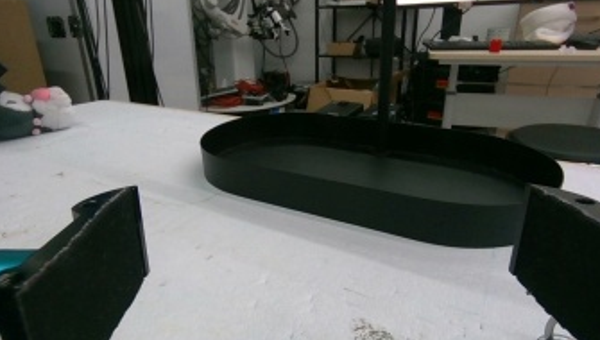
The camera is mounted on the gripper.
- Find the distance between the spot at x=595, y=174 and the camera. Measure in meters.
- 0.343 m or so.
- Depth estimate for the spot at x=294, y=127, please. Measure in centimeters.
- Depth: 43.2 cm.
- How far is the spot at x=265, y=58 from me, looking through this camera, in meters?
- 3.690 m, roughly.
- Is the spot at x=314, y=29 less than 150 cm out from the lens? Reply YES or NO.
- NO
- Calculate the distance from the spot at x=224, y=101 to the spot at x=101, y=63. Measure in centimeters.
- Straight line: 171.2 cm.
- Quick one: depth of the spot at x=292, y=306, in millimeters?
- Close to 191 mm.
